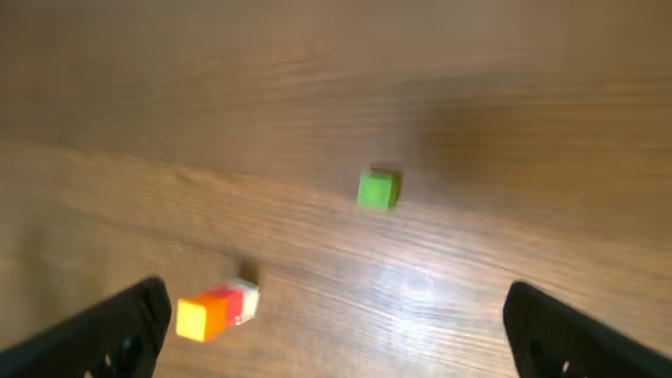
Query: fingertips—the orange cube at (202,310) distance? Report lengths in m.
Result: 0.217
Query: To center the gripper on the small green plastic cube at (379,185), go left or right?
Result: right
